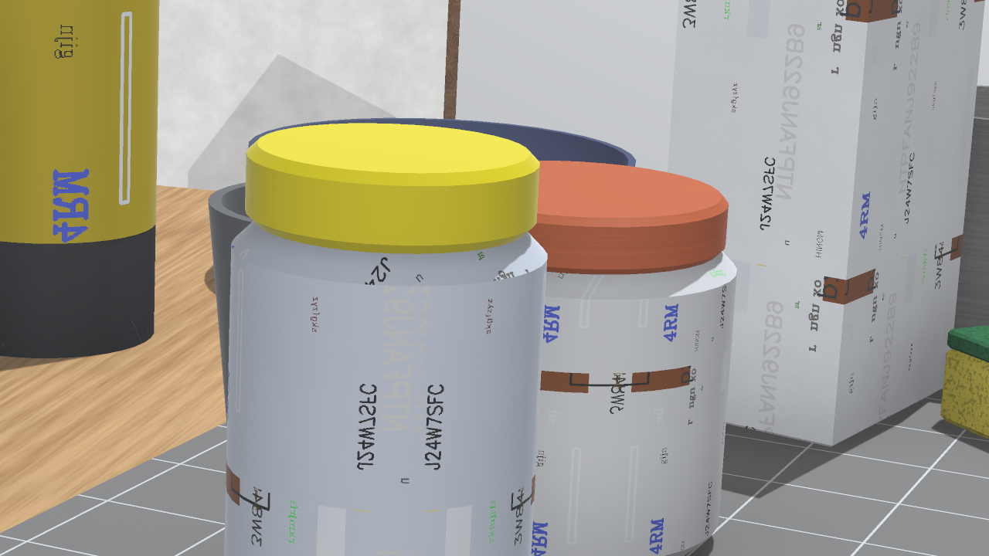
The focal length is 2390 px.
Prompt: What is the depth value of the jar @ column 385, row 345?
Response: Estimated at 0.436 m.

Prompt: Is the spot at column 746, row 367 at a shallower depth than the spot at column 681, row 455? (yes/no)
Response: no

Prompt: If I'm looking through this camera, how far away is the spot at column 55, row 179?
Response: It's roughly 0.800 m from the lens.

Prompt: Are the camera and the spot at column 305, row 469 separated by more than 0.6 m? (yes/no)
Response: no

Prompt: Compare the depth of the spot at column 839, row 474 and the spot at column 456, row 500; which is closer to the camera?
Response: Going with the spot at column 456, row 500.

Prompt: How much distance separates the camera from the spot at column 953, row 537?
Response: 0.673 m.

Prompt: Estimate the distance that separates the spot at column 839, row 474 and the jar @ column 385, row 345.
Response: Close to 0.319 m.

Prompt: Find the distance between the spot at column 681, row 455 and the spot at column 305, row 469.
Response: Just about 0.201 m.

